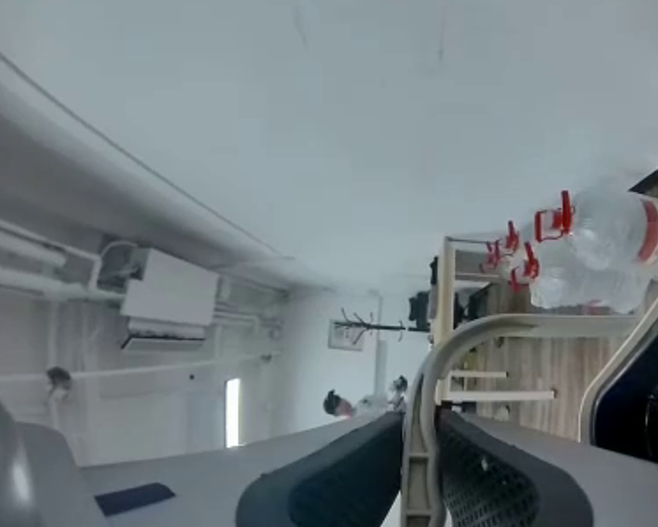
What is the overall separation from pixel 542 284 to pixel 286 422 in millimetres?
3370

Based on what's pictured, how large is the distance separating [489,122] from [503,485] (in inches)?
27.42

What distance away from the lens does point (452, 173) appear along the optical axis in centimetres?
74.5

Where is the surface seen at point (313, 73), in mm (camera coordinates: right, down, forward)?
(-55, -398, 518)

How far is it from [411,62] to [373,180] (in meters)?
0.463

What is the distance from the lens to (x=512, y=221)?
35.89 inches

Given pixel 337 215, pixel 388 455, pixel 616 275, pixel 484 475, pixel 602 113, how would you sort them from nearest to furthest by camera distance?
pixel 484 475 < pixel 388 455 < pixel 602 113 < pixel 616 275 < pixel 337 215

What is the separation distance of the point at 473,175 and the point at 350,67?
489 millimetres

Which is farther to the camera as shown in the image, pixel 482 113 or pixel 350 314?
pixel 350 314

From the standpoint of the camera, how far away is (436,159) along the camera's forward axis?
2.313 ft

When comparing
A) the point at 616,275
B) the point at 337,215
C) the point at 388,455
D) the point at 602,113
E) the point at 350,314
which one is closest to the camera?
the point at 388,455

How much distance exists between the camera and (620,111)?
0.313m

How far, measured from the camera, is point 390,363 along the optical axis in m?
2.992

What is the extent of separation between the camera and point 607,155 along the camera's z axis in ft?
1.451

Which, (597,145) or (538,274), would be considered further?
(538,274)

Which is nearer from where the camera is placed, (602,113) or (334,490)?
(334,490)

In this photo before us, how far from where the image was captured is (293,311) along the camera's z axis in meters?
3.559

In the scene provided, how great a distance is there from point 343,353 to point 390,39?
3.194m

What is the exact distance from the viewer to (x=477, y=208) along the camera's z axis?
0.891m

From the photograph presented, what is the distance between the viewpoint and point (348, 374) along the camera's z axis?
3124mm

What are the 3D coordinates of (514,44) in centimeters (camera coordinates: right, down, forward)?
(28.7, -39.8, 31.7)

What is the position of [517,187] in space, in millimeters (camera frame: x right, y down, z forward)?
(601, -266, 712)

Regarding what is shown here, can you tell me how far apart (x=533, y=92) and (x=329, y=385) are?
335.5cm
